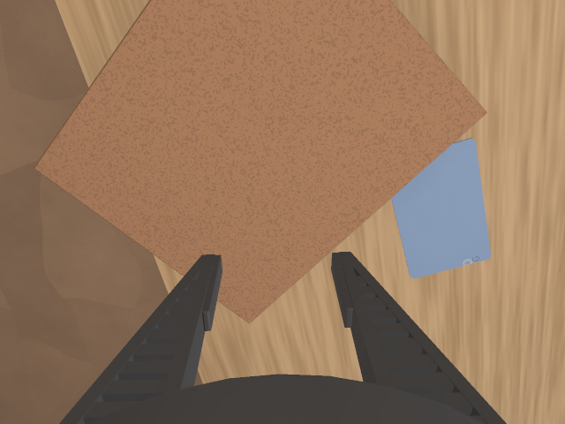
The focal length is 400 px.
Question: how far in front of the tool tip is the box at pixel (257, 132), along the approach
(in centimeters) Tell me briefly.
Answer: Approximately 8cm.

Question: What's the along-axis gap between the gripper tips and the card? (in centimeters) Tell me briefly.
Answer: Roughly 12cm ahead of the tips.

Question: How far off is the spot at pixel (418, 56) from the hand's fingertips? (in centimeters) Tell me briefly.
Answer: Looks like 11cm.

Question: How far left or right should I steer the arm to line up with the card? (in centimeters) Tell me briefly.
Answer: Looks like 11cm right.

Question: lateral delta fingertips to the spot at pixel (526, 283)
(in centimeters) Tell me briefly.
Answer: Should be 17cm right.

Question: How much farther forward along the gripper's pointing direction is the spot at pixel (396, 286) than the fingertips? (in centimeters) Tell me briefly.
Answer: 12cm forward.

